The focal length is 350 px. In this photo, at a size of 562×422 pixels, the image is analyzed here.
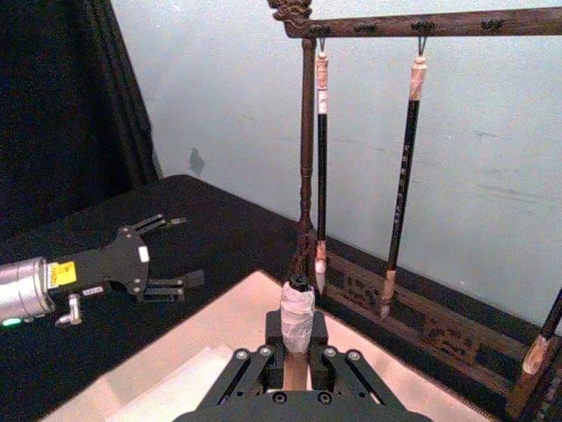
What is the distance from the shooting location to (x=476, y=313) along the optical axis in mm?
441

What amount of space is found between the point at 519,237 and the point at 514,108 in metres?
0.148

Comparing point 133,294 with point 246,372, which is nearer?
point 246,372

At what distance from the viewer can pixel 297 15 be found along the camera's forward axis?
0.292 metres

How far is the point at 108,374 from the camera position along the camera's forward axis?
40.0 centimetres

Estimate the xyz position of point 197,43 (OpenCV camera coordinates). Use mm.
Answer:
(-154, -316, 647)

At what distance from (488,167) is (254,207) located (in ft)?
1.444

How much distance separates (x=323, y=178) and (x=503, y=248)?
0.824 ft

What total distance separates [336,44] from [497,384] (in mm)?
419

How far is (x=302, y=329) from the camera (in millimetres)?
139

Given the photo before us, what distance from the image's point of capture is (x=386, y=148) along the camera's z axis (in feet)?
1.537

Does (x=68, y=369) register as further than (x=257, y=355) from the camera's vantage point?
Yes

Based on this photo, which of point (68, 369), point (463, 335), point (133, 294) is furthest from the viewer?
point (68, 369)

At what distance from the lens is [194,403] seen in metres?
0.361

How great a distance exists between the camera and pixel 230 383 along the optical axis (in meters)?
0.117

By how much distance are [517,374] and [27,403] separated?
531 mm

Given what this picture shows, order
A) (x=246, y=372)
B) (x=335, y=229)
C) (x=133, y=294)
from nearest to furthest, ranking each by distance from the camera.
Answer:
(x=246, y=372) → (x=133, y=294) → (x=335, y=229)

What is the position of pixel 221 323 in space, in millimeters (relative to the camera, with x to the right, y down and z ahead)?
(-76, 148, 456)

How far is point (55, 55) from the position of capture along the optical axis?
0.759 meters

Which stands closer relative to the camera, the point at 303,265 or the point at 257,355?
the point at 257,355

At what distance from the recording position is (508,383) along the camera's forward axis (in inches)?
11.57

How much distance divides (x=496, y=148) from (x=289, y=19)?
0.847 feet

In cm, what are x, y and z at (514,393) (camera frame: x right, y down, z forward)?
(19.6, 15.1, 28.5)
